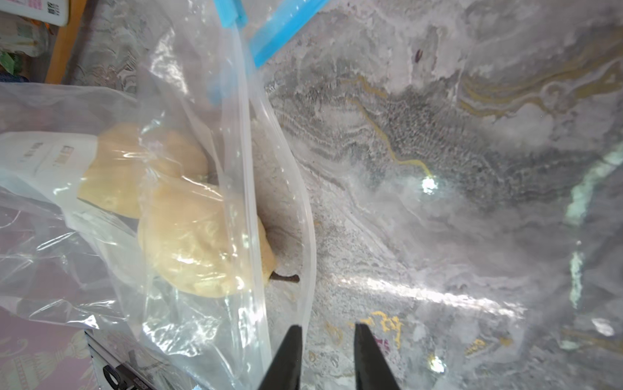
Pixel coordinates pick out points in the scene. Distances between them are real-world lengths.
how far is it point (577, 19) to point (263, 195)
182 millimetres.

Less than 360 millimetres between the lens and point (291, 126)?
Yes.

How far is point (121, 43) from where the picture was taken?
282 millimetres.

